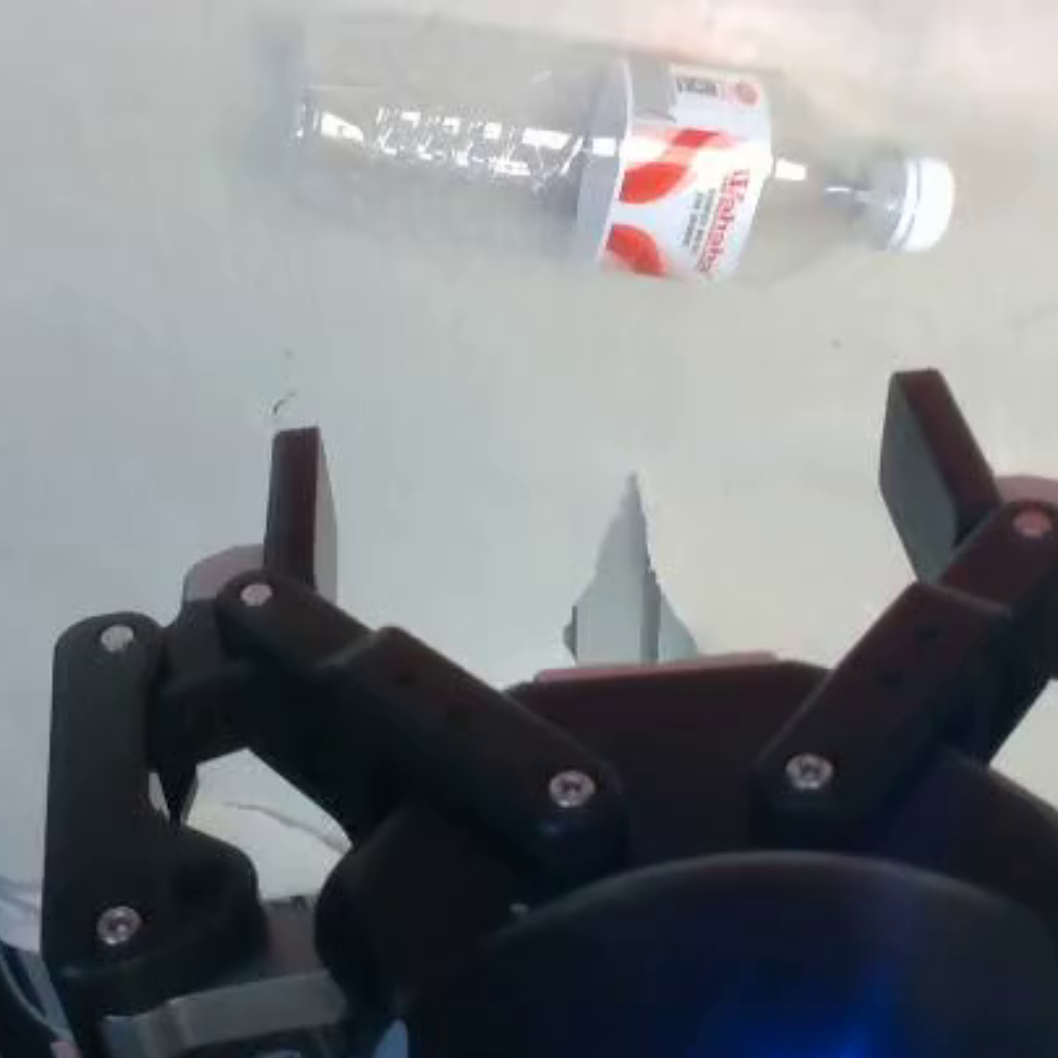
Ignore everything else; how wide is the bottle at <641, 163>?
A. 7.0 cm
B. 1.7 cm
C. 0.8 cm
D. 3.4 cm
A.
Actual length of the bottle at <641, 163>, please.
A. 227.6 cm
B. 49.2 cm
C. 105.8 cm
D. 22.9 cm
D.
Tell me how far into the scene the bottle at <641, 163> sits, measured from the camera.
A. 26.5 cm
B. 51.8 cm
B.
